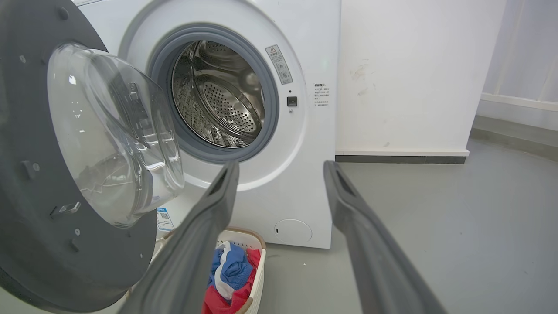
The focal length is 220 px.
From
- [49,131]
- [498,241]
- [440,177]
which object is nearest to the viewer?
[49,131]

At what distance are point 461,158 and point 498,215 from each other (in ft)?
1.219

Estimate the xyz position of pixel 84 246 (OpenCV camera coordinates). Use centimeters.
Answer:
(-19.4, 9.2, 20.7)

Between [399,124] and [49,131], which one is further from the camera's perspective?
[399,124]

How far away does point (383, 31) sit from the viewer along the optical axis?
0.866 m

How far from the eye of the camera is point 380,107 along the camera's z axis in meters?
1.006

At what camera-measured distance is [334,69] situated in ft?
1.380

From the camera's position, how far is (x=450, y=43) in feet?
2.735

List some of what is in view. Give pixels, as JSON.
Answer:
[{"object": "washing machine door", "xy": [26, 130]}]

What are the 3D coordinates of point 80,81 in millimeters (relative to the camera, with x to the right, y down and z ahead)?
(-223, -83, 235)

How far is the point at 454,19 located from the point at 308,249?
1.017 m

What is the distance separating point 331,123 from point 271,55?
0.191 meters

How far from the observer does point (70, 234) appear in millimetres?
194

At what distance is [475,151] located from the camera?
1142mm

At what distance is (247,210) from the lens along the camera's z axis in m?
0.643

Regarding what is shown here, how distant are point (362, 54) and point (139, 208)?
0.978 m

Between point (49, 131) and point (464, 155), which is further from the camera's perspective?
point (464, 155)

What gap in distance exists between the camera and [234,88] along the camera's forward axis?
2.893 ft
